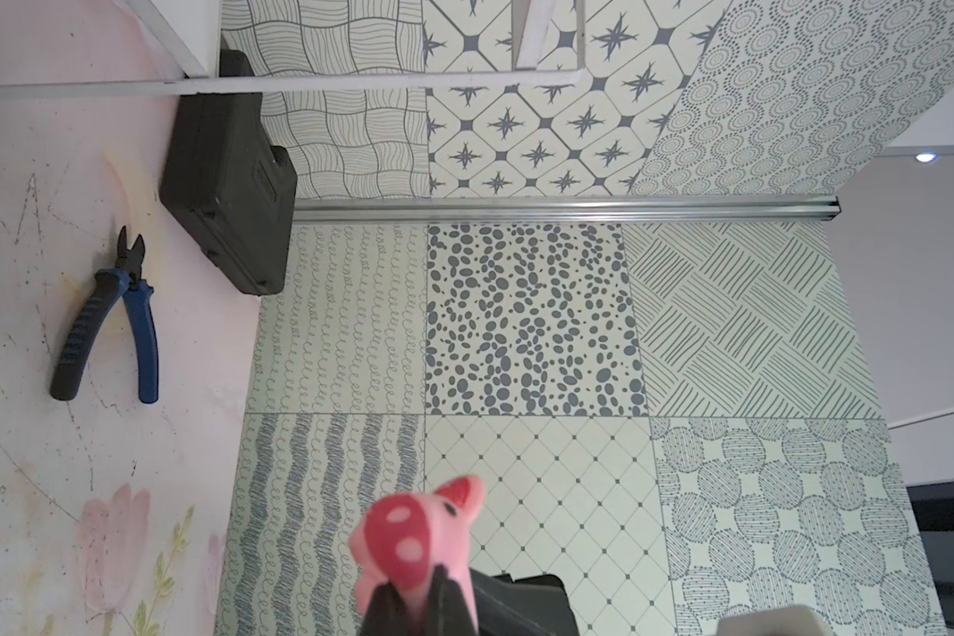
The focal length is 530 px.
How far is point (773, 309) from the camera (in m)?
0.843
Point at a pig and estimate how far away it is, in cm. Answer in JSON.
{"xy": [412, 535], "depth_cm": 9.2}
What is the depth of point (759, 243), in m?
0.886
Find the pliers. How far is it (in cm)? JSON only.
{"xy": [116, 281], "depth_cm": 43.2}
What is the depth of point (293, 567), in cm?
76.4
